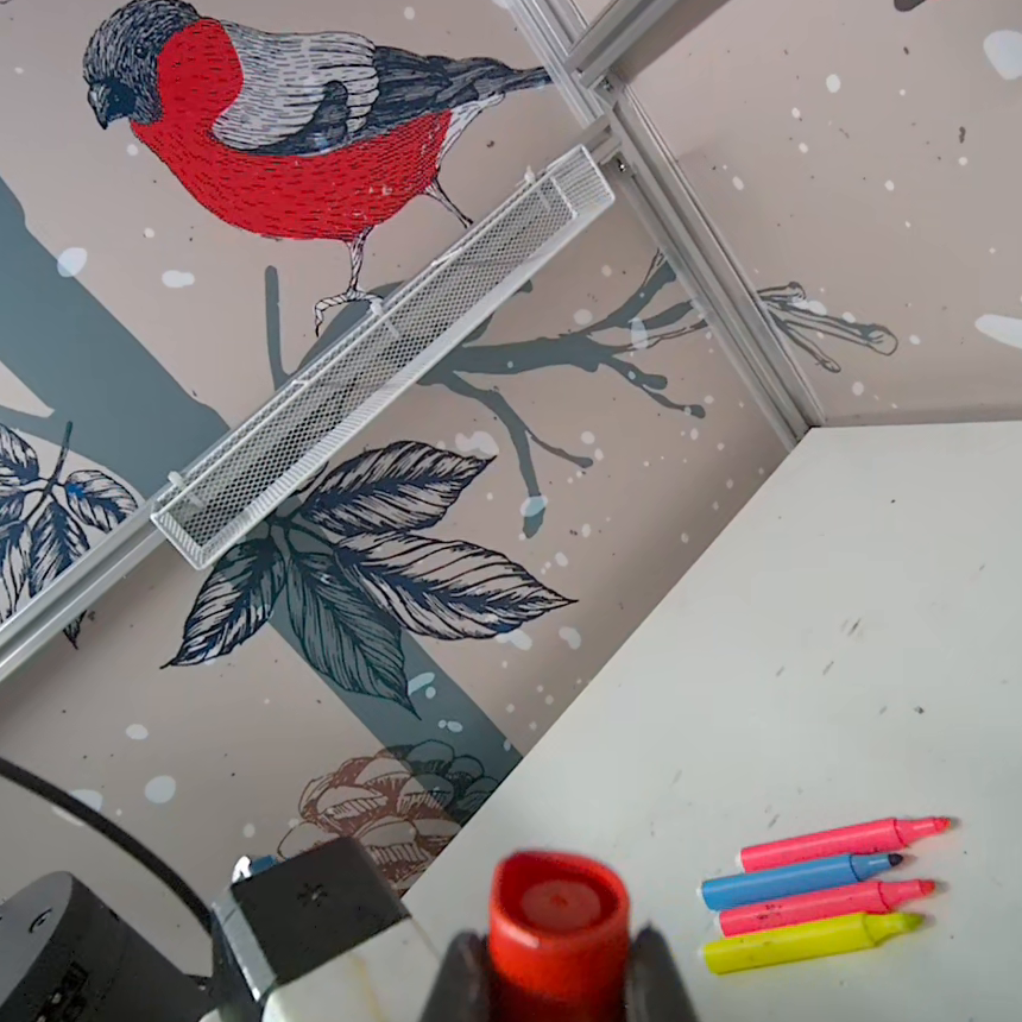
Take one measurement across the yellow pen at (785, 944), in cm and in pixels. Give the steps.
Physical size ≈ 11.6 cm
Edge pixels: (704, 958), (921, 921)
Size in the image = √((921 − 704)² + (958 − 921)²) = 220 px
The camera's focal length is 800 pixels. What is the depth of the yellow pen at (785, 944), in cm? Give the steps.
Depth = focal length × physical size / size in the image = 800 × 11.6 / 220 = 42.2 cm
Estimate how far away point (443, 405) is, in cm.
76.0
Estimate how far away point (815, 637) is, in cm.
59.9
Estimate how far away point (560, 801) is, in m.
0.654
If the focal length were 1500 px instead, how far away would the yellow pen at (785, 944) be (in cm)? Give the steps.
Depth = focal length × physical size / size in the image = 1500 × 11.6 / 220 = 79.1 cm
